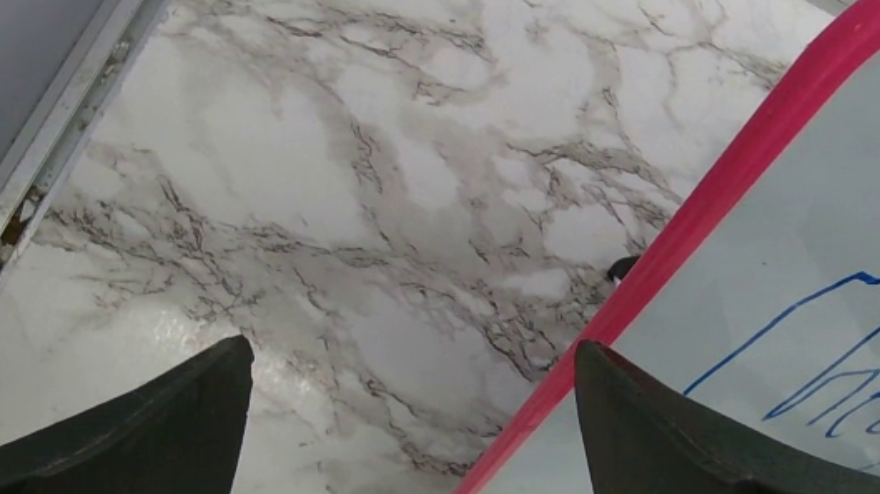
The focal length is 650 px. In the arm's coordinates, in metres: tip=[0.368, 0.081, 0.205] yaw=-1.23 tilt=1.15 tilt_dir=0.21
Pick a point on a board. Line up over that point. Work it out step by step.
Board: pixel (799, 296)
Going straight down, the gripper lands at: (318, 403)
Gap right in the picture: about 0.080 m
Gap up in the picture: about 0.011 m
Picture right, in the arm's axes = (cos(yaw), sin(yaw)) = (cos(-1.23), sin(-1.23)) = (0.334, -0.942)
Picture up, in the arm's axes = (-sin(yaw), cos(yaw)) = (0.942, 0.334)
Move = gap right * picture right + gap up * picture up = 0.080 * (0.334, -0.942) + 0.011 * (0.942, 0.334) = (0.037, -0.072) m
Target = tip + move = (0.368, 0.081) + (0.037, -0.072) = (0.405, 0.009) m
Length of the move = sqrt(0.037^2 + (-0.072)^2) = 0.081 m
Lined up before moving (within 0.02 m)? 0.081 >= 0.02, so no
